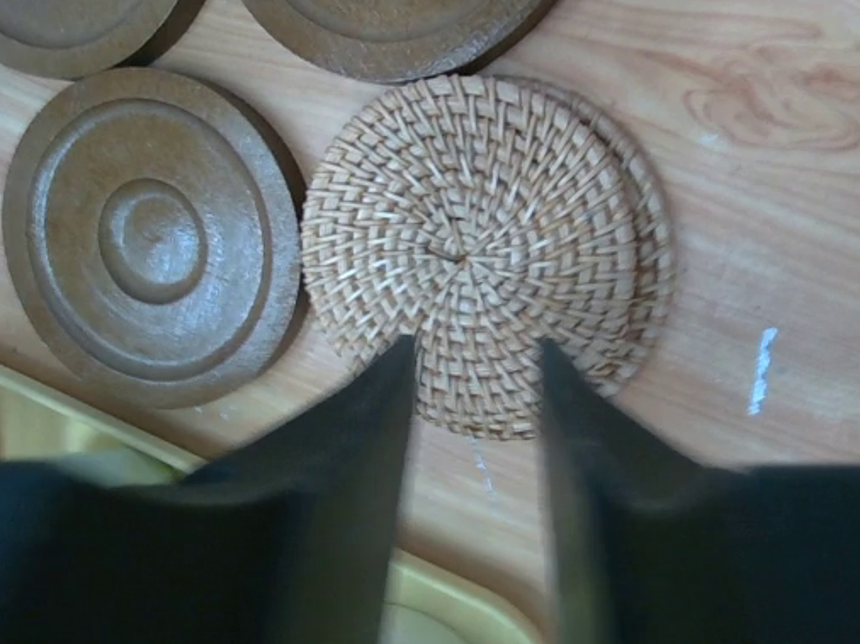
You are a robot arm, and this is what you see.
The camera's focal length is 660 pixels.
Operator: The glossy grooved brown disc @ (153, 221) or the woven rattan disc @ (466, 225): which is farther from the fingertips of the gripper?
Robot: The glossy grooved brown disc
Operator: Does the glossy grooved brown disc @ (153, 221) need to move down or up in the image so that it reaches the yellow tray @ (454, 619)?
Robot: Down
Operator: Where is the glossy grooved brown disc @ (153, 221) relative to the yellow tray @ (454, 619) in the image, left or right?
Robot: Left
